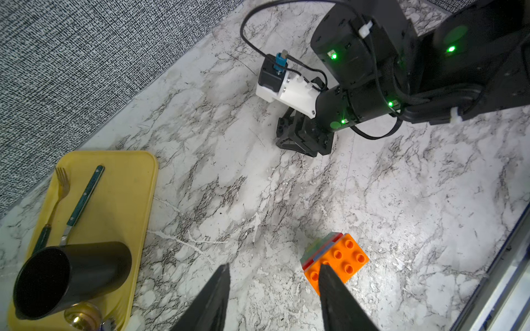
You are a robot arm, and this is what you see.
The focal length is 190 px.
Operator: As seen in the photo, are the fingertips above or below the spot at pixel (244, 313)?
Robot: Above.
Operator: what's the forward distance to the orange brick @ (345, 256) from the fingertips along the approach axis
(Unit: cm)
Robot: About 7 cm.
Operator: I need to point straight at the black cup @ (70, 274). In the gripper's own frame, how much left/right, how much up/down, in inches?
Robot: 10 in left, then 5 in down.
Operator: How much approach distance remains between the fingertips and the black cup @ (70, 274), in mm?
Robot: About 94 mm.
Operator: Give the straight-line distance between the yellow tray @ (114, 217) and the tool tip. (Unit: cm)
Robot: About 37 cm.
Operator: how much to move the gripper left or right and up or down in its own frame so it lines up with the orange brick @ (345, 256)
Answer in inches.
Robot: 3 in right, then 3 in down.
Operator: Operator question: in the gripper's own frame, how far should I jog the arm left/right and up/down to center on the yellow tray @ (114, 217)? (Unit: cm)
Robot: 28 cm left, then 14 cm down.
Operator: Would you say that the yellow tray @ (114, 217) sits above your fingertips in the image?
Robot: Yes.
